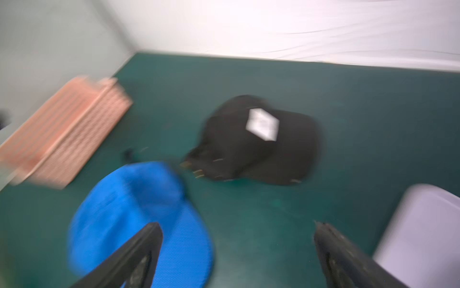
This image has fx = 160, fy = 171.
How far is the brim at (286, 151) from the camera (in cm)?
33.5
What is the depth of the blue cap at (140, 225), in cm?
29.1
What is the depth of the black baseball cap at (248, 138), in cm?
32.8
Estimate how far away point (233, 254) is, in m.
0.272
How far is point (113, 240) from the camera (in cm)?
27.1
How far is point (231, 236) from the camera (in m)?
0.286
